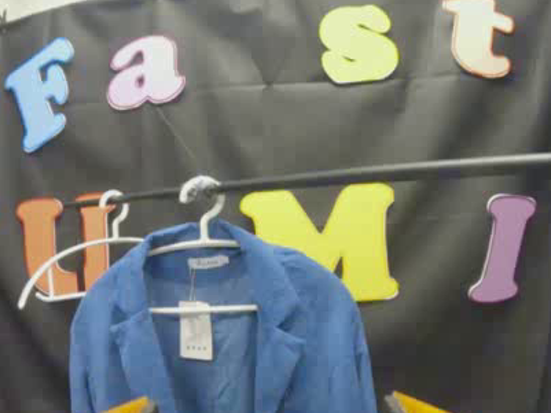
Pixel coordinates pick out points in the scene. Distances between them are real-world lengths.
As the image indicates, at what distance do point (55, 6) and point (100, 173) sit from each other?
28.53 inches

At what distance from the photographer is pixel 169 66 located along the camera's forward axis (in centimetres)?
108.4

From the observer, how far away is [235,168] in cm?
103.6

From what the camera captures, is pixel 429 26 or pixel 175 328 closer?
pixel 175 328

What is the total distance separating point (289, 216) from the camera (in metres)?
0.993

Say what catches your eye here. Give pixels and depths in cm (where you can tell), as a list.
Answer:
- white hanger [205,240]
- black rail [373,172]: 42.3 cm

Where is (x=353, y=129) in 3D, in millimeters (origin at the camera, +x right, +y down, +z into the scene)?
(188, -211, 1033)

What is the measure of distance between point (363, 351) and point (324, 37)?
88.1 centimetres

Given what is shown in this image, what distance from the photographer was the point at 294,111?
1048 mm

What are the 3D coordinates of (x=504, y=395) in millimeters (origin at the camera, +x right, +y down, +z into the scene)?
(597, 541, 924)

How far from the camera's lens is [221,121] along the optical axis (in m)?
1.057

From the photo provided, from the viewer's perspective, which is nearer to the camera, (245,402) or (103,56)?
(245,402)

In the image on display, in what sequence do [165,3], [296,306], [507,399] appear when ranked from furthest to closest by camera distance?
[165,3], [507,399], [296,306]

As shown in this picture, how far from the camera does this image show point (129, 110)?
1.086 m

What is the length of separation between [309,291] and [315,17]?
87.1 cm

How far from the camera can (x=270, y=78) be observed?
1.068 m

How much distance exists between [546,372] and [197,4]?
3.983 feet

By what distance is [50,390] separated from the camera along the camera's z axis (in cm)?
100.7
